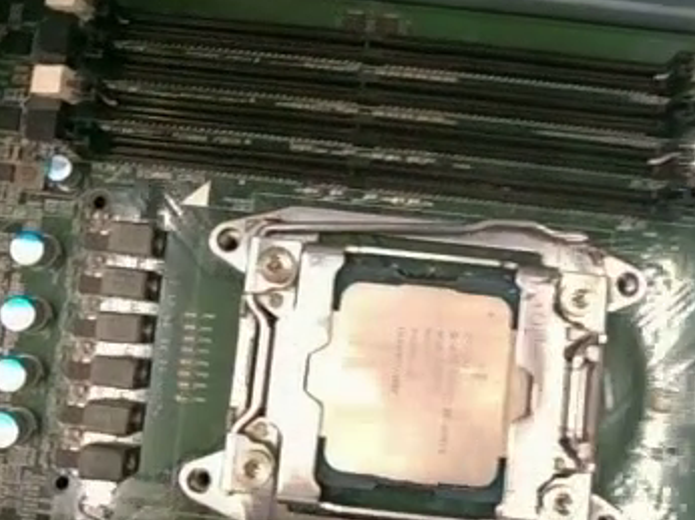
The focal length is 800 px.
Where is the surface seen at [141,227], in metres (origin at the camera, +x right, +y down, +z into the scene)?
(-0.048, -0.007, 0.183)

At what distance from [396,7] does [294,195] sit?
5.3cm

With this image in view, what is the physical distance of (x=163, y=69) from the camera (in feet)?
0.63

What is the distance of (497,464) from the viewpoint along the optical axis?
0.583ft

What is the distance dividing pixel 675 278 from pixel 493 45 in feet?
0.23

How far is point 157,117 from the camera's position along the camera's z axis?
190 millimetres

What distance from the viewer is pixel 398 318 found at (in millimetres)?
180

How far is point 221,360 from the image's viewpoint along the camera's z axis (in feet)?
0.61

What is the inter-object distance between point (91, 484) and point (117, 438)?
0.49 inches

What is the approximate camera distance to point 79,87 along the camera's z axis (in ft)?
0.59

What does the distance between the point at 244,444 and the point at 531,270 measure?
0.08m

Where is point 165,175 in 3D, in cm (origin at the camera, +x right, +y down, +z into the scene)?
(-4.4, -2.0, 19.2)

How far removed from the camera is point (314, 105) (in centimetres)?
19.3

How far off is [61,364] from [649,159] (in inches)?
5.80

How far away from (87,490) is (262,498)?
1.63 inches

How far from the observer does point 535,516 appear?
177 mm

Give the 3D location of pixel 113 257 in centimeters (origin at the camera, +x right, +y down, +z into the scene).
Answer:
(-5.6, 0.0, 18.9)

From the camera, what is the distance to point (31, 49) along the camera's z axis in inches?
7.69
